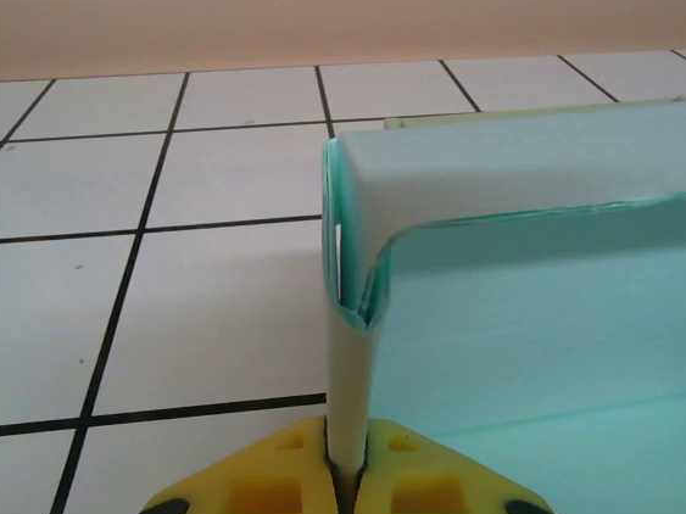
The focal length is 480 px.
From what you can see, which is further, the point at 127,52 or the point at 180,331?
the point at 127,52

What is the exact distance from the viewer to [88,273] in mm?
204

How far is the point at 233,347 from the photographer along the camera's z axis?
0.572ft

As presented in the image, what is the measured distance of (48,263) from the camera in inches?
8.21

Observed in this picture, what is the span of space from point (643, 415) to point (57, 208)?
0.264 m

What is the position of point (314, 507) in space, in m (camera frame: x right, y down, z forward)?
(-0.004, 0.032, 0.061)

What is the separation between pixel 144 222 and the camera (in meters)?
0.232

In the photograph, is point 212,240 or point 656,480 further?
point 212,240

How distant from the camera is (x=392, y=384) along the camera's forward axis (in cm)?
12.3

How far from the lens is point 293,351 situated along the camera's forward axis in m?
0.173

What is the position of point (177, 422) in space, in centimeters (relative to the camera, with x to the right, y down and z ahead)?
(-5.3, 5.3, 15.2)

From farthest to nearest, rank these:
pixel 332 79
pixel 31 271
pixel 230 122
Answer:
pixel 332 79
pixel 230 122
pixel 31 271

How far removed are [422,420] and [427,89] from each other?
27.2cm

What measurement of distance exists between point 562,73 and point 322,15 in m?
0.194

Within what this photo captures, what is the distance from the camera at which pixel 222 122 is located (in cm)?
31.0

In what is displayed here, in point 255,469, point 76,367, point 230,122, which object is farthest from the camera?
point 230,122

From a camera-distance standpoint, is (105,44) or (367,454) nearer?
(367,454)

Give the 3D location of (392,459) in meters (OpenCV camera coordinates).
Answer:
(0.008, 0.032, 0.074)

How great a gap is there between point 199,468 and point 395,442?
8.5cm

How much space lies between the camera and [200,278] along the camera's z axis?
0.202 m

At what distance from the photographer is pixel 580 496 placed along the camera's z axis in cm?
13.2

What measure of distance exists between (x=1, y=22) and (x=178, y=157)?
228mm

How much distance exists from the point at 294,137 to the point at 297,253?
0.357ft
